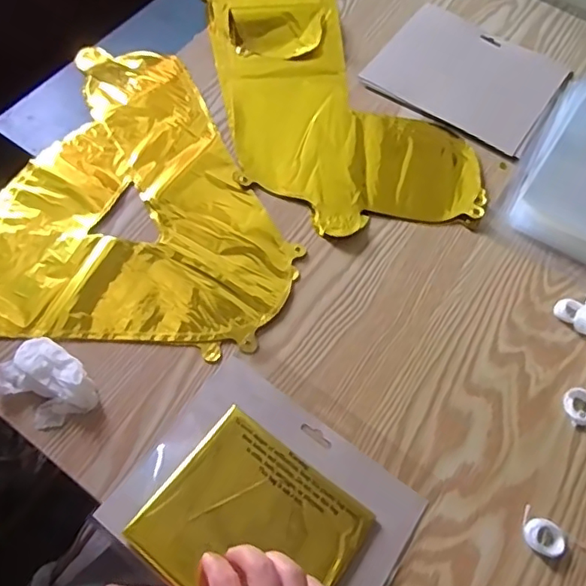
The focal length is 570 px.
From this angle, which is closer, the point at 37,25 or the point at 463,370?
the point at 463,370

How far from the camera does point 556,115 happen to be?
652mm

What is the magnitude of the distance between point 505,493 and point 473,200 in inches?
11.08

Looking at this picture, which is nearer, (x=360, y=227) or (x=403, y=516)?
(x=403, y=516)

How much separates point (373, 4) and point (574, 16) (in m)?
0.260

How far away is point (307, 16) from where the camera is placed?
0.699 m

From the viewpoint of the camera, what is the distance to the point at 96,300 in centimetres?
50.1

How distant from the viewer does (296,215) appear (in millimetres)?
566

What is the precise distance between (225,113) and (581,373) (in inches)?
17.18

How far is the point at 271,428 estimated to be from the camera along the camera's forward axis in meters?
0.465

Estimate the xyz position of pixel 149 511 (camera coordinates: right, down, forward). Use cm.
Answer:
(-10.7, 16.2, 41.7)

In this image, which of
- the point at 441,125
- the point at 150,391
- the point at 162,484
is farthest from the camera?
the point at 441,125

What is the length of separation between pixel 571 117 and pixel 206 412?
505mm

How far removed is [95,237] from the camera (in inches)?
20.90

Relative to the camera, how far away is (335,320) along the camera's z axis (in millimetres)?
520

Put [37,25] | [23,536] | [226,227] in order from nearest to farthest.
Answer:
1. [226,227]
2. [23,536]
3. [37,25]

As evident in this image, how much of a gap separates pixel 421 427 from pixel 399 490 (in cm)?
5.5

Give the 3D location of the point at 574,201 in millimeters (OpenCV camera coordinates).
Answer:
(280, -92, 590)

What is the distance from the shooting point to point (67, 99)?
0.653 meters

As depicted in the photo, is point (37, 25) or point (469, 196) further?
point (37, 25)

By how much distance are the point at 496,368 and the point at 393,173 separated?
0.223 meters

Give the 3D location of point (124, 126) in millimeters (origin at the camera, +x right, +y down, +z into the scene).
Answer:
(-185, -182, 598)

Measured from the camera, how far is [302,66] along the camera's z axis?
672 millimetres
